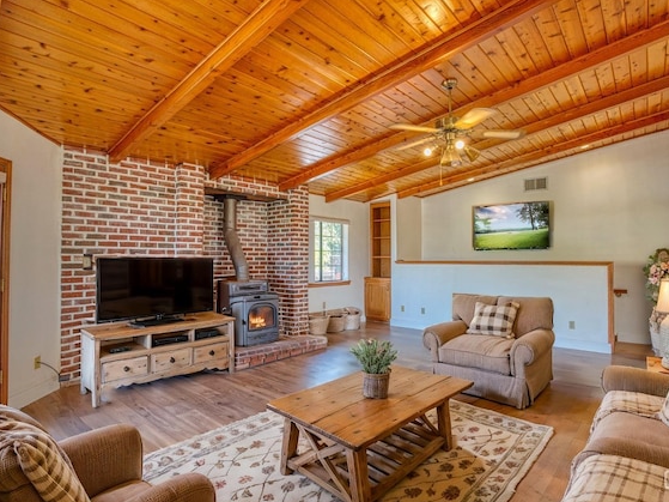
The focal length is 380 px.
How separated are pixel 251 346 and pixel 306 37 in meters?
3.52

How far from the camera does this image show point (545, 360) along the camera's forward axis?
3.72m

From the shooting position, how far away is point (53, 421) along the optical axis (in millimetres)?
3014

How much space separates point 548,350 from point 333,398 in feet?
8.27

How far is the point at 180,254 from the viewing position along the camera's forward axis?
4.57 meters

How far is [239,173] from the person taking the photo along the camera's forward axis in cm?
521

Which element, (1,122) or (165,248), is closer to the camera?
(1,122)

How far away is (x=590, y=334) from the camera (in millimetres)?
5485

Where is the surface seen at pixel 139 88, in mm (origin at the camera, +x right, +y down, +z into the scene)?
(-1544, -1288, 2988)

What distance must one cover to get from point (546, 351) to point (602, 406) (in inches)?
58.8

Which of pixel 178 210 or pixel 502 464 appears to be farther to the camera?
pixel 178 210

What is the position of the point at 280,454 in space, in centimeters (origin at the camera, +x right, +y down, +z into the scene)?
(-35, 132, 248)

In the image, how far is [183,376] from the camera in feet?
13.8

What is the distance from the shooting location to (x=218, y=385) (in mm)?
3944

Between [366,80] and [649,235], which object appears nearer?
[366,80]

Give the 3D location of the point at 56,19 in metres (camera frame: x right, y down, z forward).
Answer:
(-1.63, -1.36, 2.21)

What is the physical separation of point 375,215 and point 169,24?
6186mm

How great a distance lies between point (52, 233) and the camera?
12.0 feet

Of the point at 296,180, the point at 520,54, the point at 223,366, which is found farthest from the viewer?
the point at 296,180

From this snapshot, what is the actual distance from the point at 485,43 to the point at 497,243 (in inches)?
189

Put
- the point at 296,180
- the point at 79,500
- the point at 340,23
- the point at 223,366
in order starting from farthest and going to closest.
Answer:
1. the point at 296,180
2. the point at 223,366
3. the point at 340,23
4. the point at 79,500

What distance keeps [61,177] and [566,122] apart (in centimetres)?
584

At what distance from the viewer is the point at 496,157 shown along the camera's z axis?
6.24 m
